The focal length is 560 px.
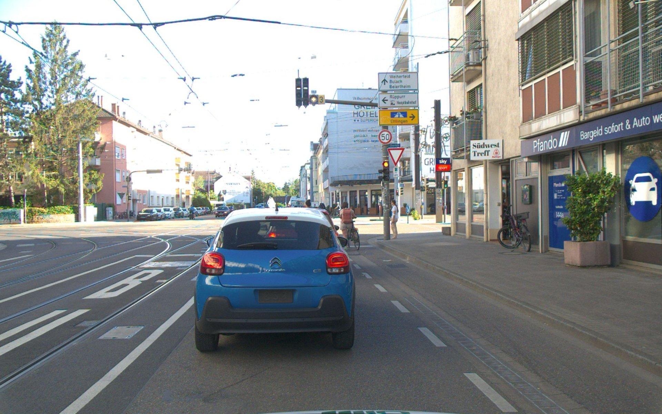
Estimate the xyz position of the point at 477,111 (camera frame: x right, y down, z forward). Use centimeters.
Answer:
(485, -302, 1912)

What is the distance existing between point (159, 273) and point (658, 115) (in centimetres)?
1043

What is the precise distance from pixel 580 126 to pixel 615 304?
547cm

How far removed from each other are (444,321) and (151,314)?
163 inches

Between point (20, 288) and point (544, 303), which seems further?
point (20, 288)

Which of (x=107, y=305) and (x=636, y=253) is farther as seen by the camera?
(x=636, y=253)

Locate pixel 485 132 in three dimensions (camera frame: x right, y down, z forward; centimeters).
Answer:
(509, -232, 1904)

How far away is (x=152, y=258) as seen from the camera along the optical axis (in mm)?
16337

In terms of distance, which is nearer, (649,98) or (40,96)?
(649,98)

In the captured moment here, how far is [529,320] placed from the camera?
7401 millimetres

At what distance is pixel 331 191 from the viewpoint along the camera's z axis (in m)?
74.2

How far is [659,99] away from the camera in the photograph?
939cm

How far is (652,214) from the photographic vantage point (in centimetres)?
1059

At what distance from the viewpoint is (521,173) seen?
16627 mm

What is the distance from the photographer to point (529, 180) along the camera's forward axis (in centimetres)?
1580

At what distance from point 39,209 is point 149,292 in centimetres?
5416

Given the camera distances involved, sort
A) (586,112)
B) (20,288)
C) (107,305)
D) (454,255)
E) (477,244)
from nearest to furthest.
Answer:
(107,305) → (20,288) → (586,112) → (454,255) → (477,244)

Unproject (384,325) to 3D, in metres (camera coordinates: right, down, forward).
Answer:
(0.62, 1.51, 7.24)

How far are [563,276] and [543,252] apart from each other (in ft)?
15.4

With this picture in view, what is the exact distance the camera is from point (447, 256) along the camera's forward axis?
15026 millimetres

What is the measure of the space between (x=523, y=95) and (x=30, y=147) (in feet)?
178

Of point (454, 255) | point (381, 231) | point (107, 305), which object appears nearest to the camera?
point (107, 305)

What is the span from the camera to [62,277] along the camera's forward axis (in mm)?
12021
